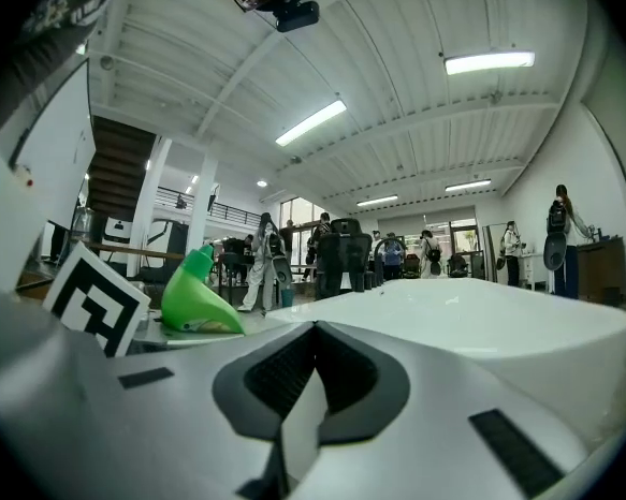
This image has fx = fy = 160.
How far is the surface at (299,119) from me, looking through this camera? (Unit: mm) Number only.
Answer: 2118
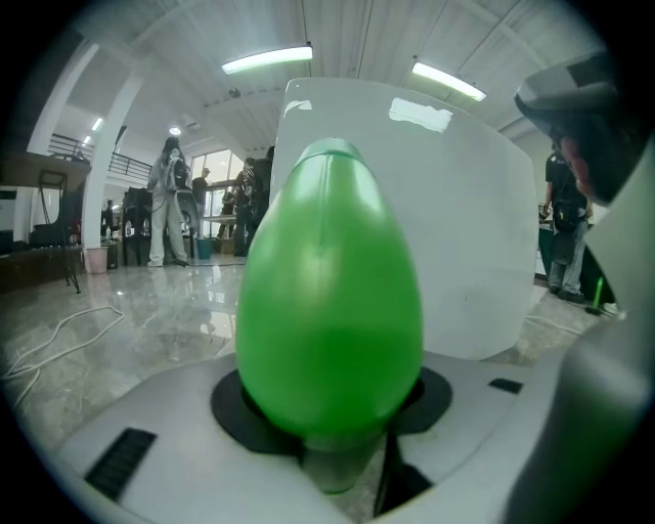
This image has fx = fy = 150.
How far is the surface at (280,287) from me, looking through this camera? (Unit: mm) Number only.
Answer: 105
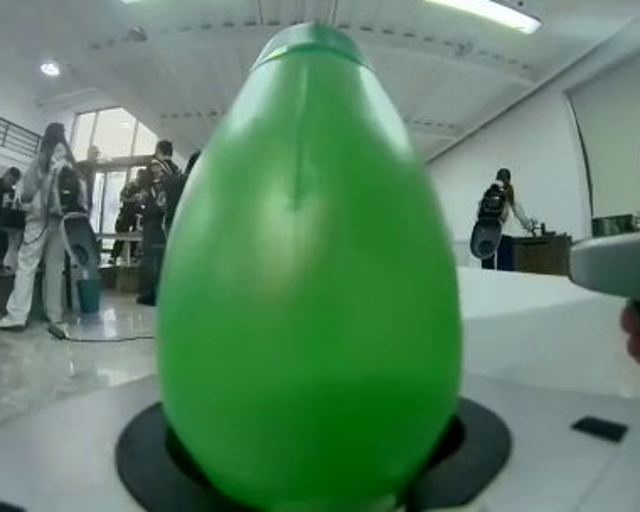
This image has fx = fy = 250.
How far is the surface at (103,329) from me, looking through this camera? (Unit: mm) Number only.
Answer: 1566
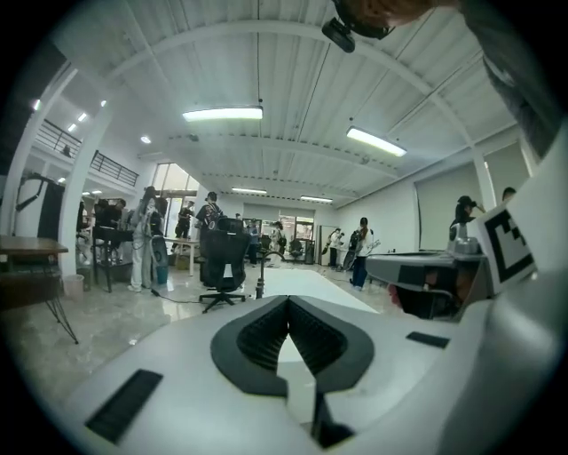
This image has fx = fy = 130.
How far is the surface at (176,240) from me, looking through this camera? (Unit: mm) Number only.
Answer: 2511
